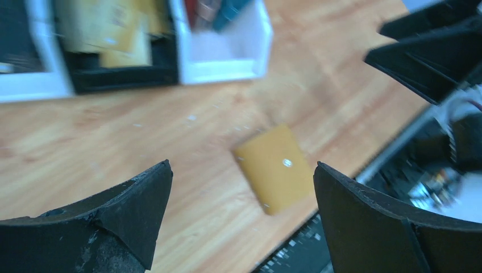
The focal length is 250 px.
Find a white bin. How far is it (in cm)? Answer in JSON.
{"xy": [213, 62], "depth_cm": 31.8}
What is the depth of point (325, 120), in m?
0.413
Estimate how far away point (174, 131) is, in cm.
32.5
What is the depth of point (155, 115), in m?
0.322
